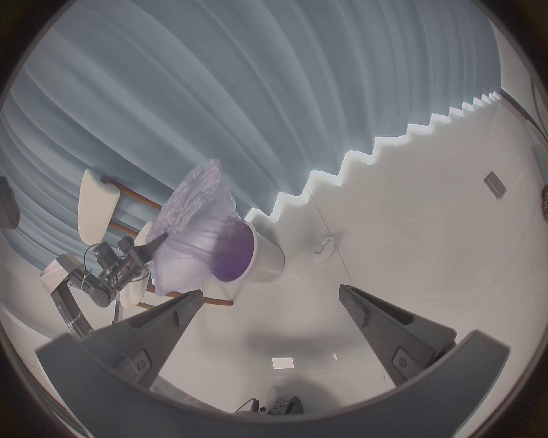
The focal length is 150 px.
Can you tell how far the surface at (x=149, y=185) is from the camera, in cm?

50.4 centimeters

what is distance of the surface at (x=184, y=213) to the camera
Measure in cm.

33.5 centimeters

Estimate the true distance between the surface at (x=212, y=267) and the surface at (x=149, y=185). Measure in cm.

44.5 centimeters

